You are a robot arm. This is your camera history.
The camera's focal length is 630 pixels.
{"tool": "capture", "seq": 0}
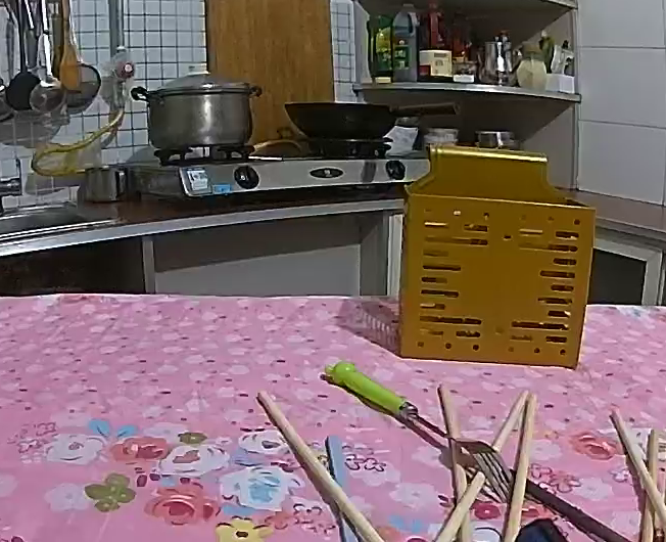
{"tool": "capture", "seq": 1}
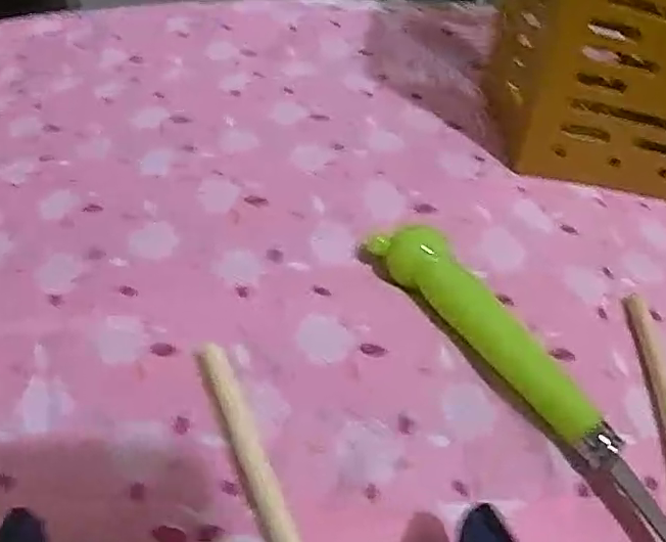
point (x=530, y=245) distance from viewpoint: 0.20 m
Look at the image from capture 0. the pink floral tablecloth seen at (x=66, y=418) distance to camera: 0.36 m
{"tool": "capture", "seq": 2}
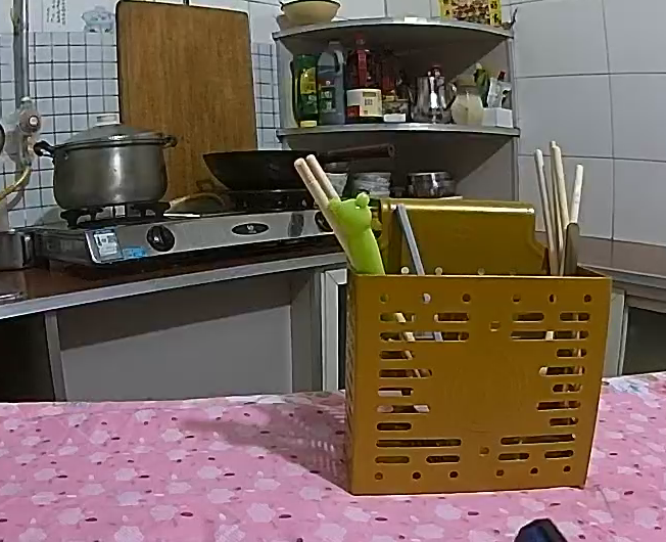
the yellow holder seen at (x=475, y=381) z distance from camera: 0.35 m
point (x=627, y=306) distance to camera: 1.17 m
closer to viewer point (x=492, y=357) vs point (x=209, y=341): Point (x=492, y=357)
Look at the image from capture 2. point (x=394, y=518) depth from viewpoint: 0.33 m
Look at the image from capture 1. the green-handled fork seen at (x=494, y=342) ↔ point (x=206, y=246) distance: 0.09 m
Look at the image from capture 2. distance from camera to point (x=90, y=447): 0.40 m
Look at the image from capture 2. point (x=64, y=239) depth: 1.16 m
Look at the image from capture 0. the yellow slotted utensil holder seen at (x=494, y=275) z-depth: 0.48 m
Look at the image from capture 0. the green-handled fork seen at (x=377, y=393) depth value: 0.41 m
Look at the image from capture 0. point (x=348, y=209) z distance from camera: 1.41 m
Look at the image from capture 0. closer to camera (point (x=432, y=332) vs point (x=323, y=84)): Point (x=432, y=332)
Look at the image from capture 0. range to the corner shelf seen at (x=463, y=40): 2.02 m
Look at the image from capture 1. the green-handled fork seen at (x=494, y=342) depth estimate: 0.16 m
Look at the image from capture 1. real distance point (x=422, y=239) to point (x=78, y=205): 0.11 m
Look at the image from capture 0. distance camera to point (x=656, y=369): 0.47 m
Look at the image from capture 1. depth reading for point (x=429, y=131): 0.24 m
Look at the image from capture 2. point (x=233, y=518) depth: 0.32 m
